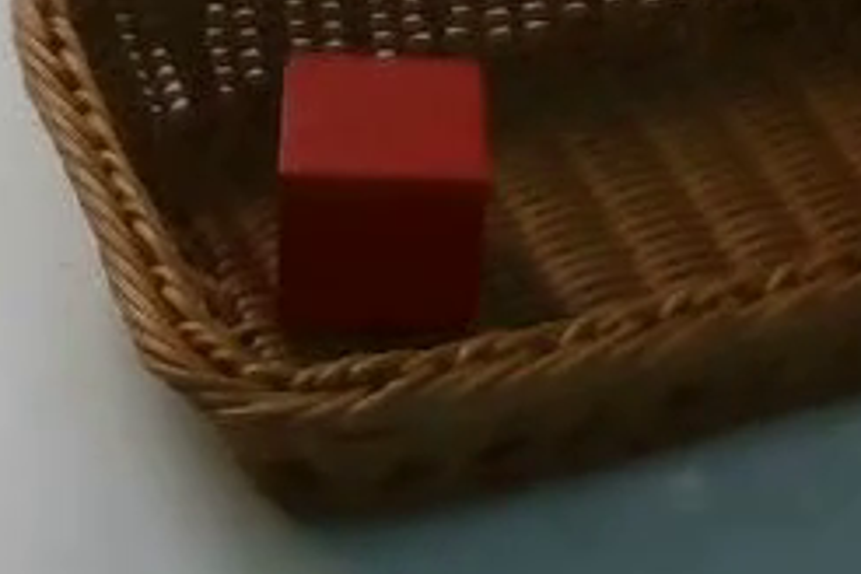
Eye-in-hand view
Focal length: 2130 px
Wider than 2.5 cm? I mean the red cube. Answer yes or no.
yes
From this vantage point, how far off is the red cube?
52.8 cm
